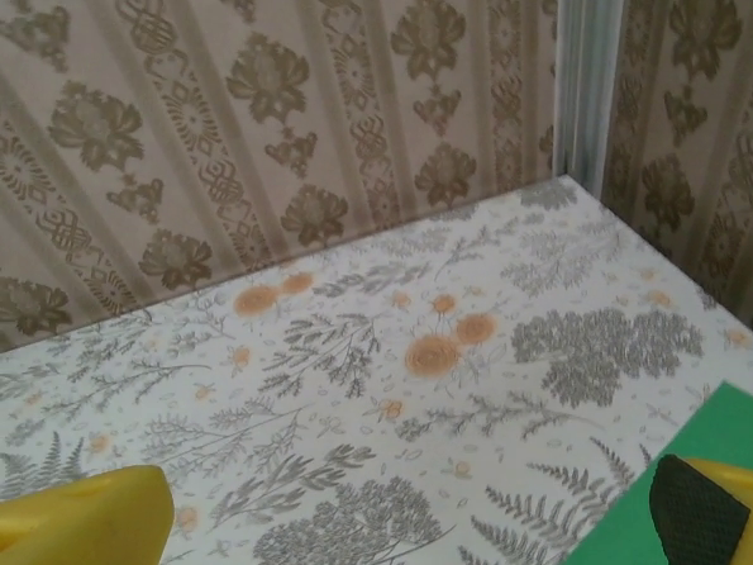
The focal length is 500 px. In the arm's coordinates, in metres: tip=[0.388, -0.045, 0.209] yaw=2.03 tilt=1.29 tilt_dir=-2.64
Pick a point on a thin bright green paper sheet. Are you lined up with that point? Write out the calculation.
Thin bright green paper sheet: at (616, 563)
Spot straight below the gripper: below the image
Offset right in the image ≈ 0.074 m
Offset up in the image ≈ 0.051 m
Image right, in the arm's axes = (cos(yaw), sin(yaw)) = (cos(2.03), sin(2.03)) = (-0.443, 0.896)
Image up, in the arm's axes = (-sin(yaw), cos(yaw)) = (-0.896, -0.443)
Move = offset right × image right + offset up × image up = 0.074 × (-0.443, 0.896) + 0.051 × (-0.896, -0.443) = (-0.078, 0.044) m
Goal = tip + move = (0.388, -0.045) + (-0.078, 0.044) = (0.310, -0.001) m
Length of the move = √((-0.078)² + 0.044²) = 0.090 m
Lined up (within 0.02 m)? 0.090 ≥ 0.02, so no
